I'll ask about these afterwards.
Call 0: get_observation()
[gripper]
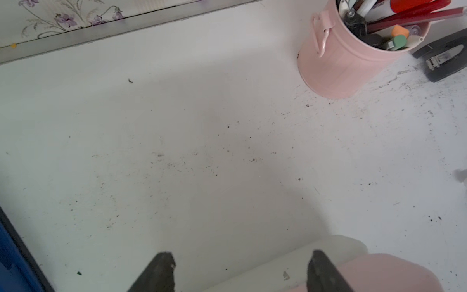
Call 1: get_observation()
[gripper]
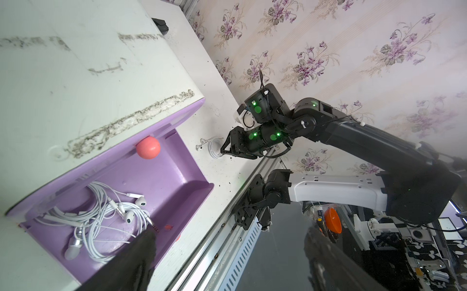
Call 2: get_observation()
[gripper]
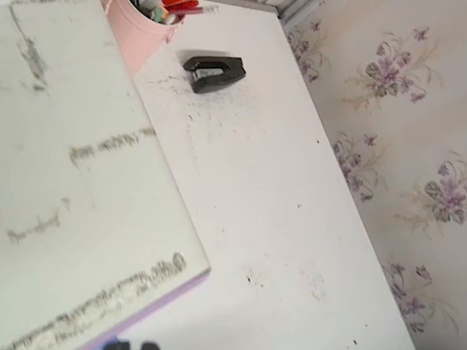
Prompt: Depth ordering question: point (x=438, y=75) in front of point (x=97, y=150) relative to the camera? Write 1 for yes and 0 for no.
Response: 0

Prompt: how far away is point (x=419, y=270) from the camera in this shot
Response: 84.0 centimetres

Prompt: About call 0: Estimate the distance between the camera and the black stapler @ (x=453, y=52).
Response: 33.0 centimetres

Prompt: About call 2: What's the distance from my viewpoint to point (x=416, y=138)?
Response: 82.1 centimetres

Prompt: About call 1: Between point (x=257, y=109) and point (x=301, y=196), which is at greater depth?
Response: point (x=301, y=196)

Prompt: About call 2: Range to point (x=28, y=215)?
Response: 20.5 centimetres

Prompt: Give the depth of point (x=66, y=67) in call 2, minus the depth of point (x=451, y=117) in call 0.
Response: -9.3 centimetres

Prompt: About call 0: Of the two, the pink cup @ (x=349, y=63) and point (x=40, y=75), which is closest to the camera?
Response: the pink cup @ (x=349, y=63)

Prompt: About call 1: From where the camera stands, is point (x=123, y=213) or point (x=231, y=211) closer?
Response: point (x=123, y=213)

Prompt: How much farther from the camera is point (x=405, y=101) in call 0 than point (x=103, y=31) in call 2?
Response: 6.8 centimetres

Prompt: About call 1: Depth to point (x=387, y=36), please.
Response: 49.3 centimetres

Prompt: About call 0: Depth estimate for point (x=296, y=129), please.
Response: 32.3 centimetres

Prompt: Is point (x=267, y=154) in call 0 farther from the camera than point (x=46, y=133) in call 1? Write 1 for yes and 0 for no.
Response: 1

